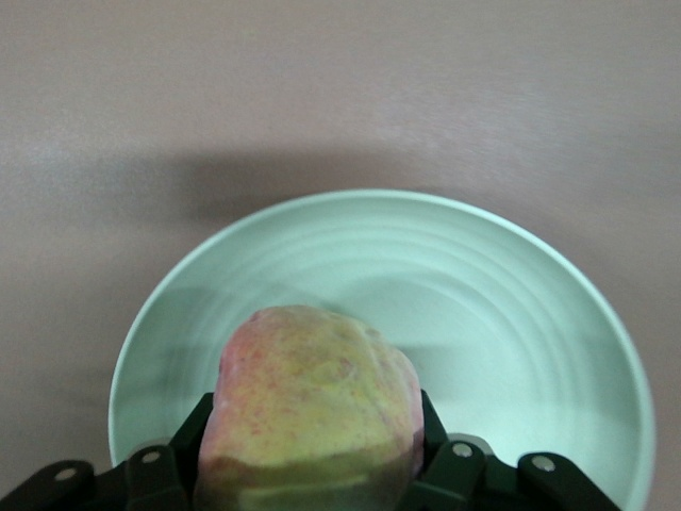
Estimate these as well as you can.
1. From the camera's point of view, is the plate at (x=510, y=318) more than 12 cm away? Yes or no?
yes
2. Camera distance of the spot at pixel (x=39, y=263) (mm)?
approx. 191 mm
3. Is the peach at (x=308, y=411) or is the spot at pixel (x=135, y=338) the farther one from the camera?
the spot at pixel (x=135, y=338)
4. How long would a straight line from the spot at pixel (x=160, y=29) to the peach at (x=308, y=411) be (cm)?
approx. 16.1 cm
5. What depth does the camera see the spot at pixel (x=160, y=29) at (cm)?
approx. 16.7 cm
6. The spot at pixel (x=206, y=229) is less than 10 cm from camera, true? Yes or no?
no
